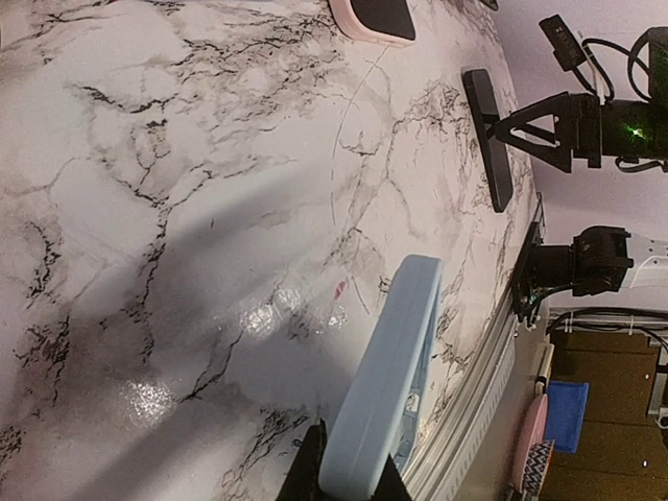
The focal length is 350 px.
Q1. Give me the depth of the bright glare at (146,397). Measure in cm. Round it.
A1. 9 cm

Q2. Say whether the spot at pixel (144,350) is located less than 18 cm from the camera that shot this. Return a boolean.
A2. True

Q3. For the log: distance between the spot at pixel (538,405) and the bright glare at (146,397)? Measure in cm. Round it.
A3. 63 cm

